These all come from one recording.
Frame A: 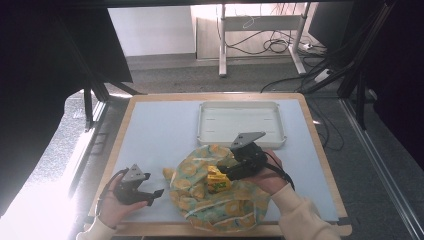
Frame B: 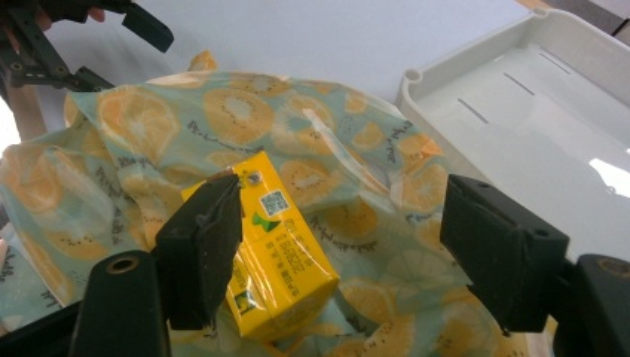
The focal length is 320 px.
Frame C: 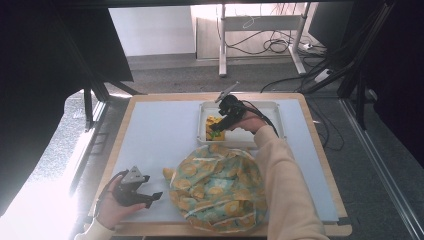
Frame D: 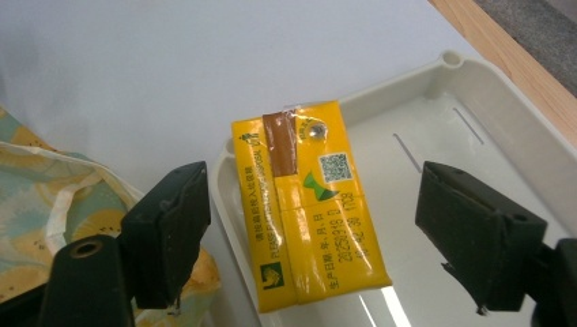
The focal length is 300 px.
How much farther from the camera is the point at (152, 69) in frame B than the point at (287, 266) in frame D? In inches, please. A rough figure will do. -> 9
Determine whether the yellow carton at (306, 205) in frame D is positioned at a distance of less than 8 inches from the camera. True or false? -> true
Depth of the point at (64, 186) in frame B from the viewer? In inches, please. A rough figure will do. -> 7
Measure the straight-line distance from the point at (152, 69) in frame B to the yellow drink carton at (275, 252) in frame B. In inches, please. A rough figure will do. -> 11
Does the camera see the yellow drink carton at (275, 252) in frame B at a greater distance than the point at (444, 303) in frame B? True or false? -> false
